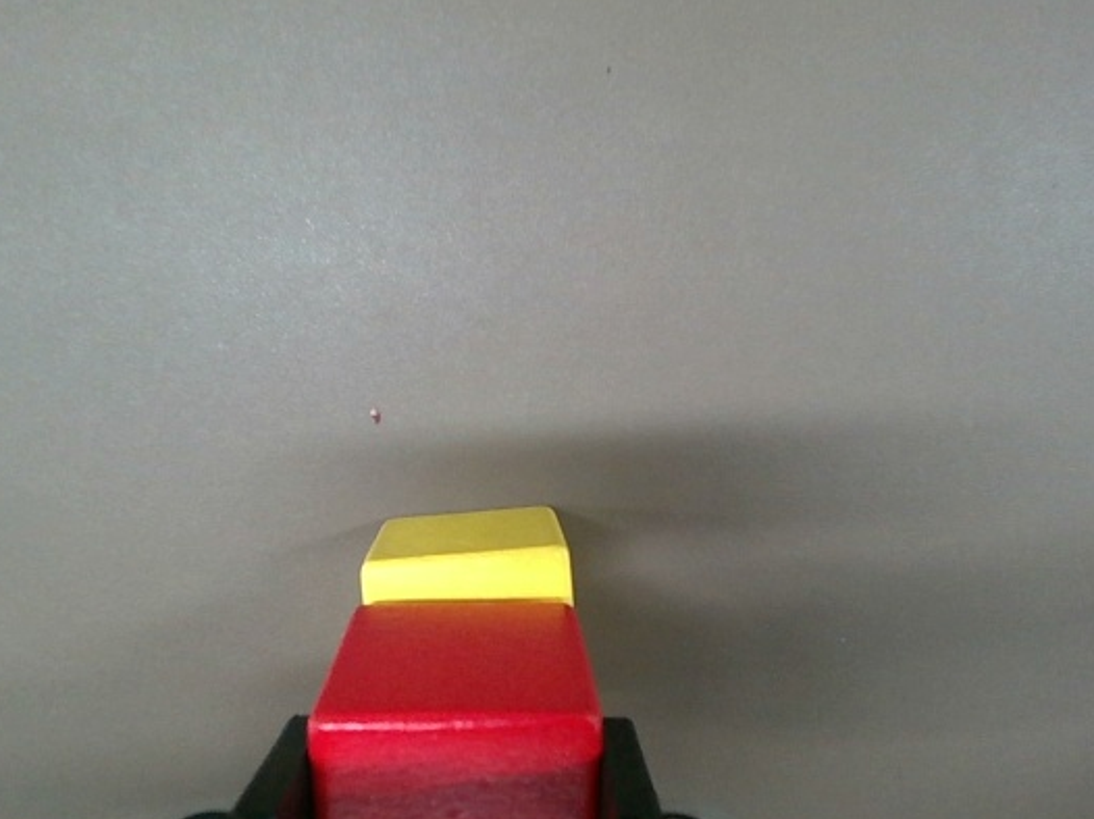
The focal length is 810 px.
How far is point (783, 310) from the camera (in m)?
0.230
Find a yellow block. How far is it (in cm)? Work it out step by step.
Location: (464, 556)
Edge pixels: (367, 555), (568, 555)
Apparent span = 568 - 367 = 201 px
Actual span: about 4.8 cm
Depth = focal length * actual span / apparent span = 810 * 4.8 / 201 = 19.3 cm
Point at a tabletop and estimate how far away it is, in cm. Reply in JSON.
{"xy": [504, 198], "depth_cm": 22.3}
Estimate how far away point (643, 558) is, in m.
0.238
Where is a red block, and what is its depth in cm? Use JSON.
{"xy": [456, 782], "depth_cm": 13.7}
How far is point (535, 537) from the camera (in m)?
0.201
